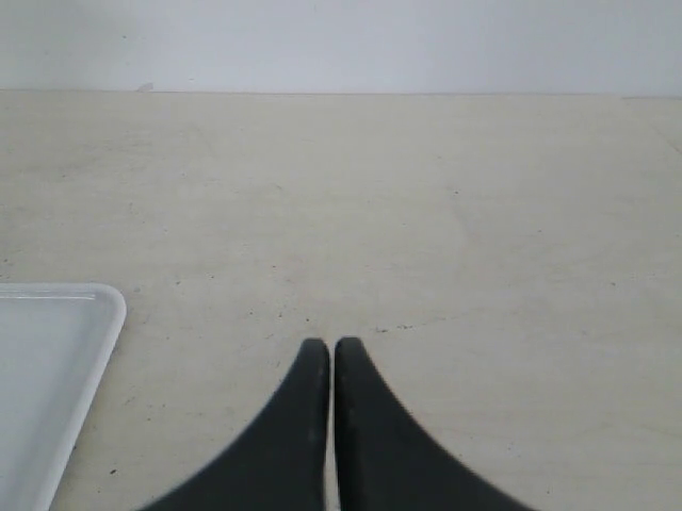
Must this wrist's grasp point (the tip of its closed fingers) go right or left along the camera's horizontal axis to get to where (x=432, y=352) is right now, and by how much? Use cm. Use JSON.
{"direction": "right", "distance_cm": 5.8}

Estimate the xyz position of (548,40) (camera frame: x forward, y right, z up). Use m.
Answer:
(0.624, 0.246, 0.227)

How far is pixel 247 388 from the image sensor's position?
30.6 cm

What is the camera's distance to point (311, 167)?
1.692ft

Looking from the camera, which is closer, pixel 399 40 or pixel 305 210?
pixel 305 210

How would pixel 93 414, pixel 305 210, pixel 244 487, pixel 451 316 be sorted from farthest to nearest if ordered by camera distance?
pixel 305 210, pixel 451 316, pixel 93 414, pixel 244 487

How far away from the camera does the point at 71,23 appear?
61.5 centimetres

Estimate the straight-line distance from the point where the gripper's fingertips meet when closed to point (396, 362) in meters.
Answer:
0.21

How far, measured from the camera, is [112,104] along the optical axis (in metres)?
0.63

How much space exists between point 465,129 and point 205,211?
12.11 inches

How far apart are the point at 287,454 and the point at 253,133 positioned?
1.739 ft

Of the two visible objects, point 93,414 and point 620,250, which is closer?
point 93,414

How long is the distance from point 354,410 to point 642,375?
29.7cm

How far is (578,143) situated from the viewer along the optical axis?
56.5cm

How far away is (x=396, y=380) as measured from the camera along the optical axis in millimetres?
310

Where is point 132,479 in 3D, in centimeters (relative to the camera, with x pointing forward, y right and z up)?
(26.2, -10.2, -12.2)

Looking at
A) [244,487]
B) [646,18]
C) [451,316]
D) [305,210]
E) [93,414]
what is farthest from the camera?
[646,18]

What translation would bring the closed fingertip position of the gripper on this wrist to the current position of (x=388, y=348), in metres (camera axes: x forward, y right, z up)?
(0.209, 0.031, -0.040)

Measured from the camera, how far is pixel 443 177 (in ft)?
1.65

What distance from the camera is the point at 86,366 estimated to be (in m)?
0.32

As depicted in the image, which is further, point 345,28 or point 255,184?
point 345,28

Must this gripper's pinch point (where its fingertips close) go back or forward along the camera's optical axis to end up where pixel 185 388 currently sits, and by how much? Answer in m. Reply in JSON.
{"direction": "forward", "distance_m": 0.186}

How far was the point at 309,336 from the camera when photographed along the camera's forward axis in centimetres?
33.7

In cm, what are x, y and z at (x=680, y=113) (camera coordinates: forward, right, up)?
(63.4, 40.8, 14.4)

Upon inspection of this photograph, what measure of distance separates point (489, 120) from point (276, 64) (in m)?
0.26

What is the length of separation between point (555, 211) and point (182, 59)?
0.46 metres

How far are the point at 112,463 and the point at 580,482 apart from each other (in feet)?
0.77
